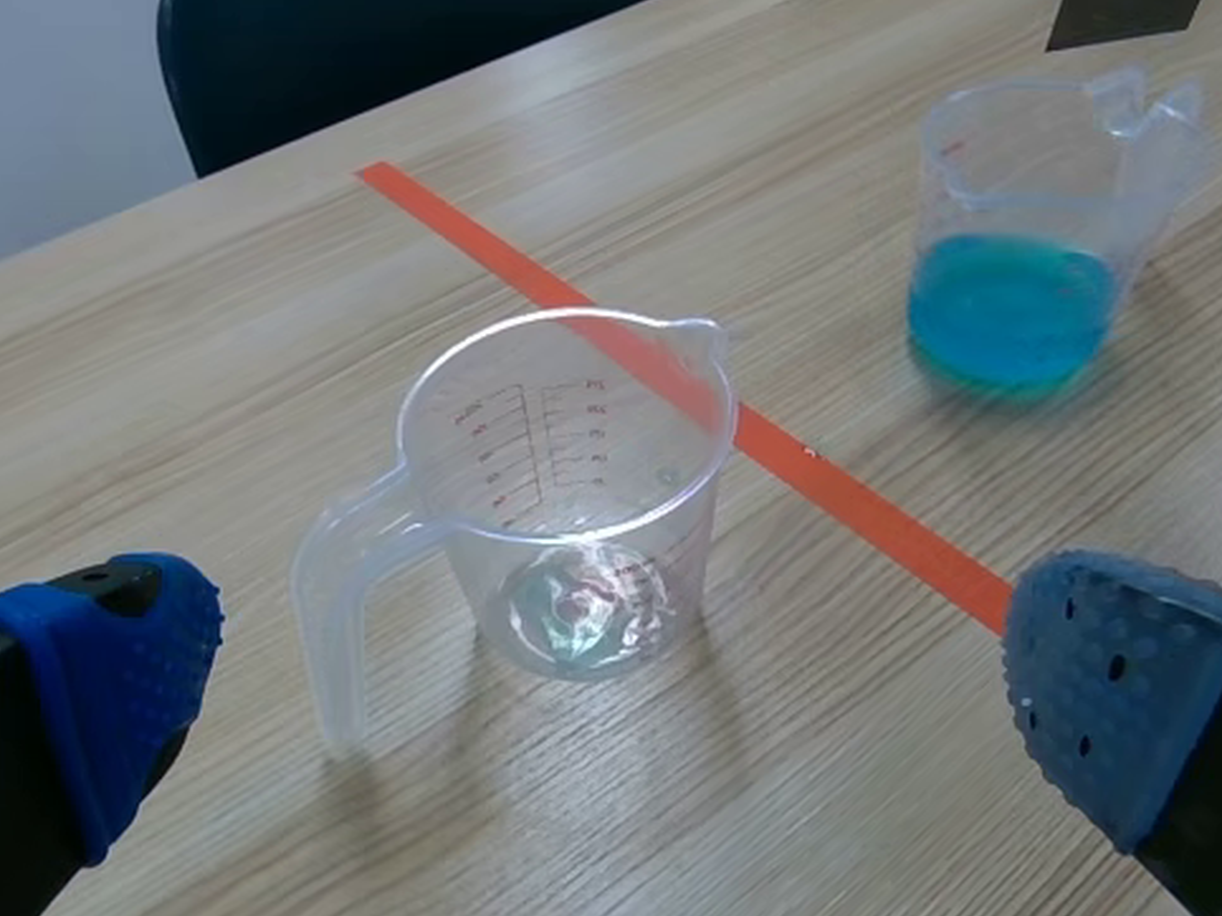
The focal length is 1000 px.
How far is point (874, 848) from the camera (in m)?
0.279
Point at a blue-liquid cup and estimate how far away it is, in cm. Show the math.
Pixel: (1013, 289)
Endpoints: (1045, 391), (1070, 81)
Size in pixels = sqrt((1070 - 1045)^2 + (391 - 81)^2) = 311 px
Physical size ≈ 11.7 cm
Distance from the camera = focal length * physical size / size in pixels = 1000 * 11.7 / 311 = 37.6 cm
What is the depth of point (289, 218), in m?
0.543
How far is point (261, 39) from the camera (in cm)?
63.6
